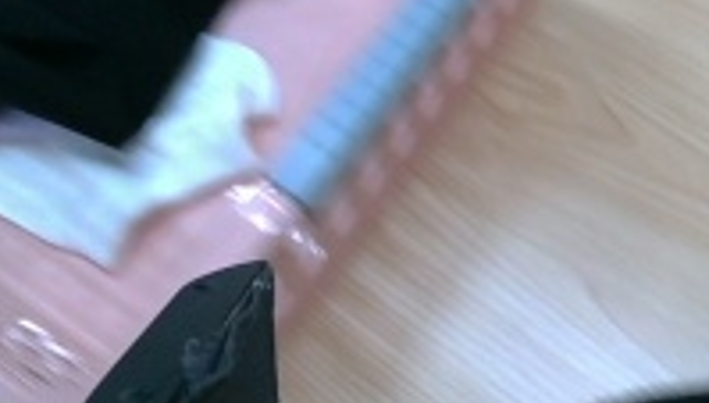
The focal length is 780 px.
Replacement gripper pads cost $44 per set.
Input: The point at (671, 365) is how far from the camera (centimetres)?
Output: 21.3 centimeters.
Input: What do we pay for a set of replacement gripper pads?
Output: $44
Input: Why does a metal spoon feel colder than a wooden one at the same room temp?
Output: Metal conducts heat away from your hand faster than wood does.
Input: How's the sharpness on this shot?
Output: It's quite blurry, with smeared edges that look like motion blur.
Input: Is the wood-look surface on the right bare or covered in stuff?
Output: mostly bare
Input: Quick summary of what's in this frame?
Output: A dark gripper tip hovers by a pinkish item with a blue ribbed strip, next to white and black material on a light wood-look surface.
